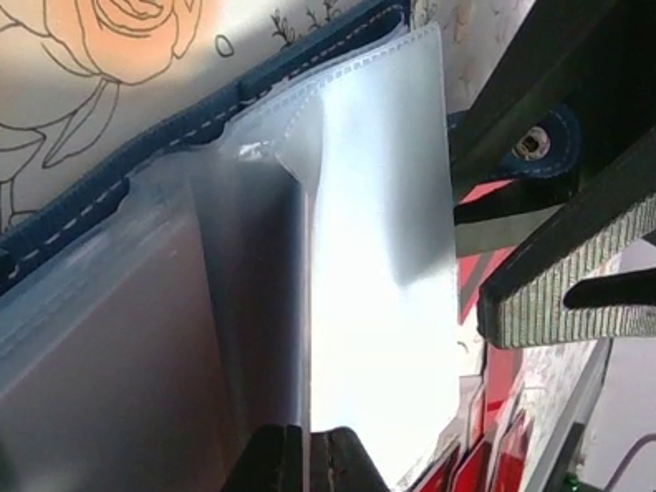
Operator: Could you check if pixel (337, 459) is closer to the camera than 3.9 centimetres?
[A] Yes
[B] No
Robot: B
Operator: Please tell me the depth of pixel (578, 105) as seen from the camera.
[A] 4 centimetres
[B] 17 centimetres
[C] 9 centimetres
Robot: B
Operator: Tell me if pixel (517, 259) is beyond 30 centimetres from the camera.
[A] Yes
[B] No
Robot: B
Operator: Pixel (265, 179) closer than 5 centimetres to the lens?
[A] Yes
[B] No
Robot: B
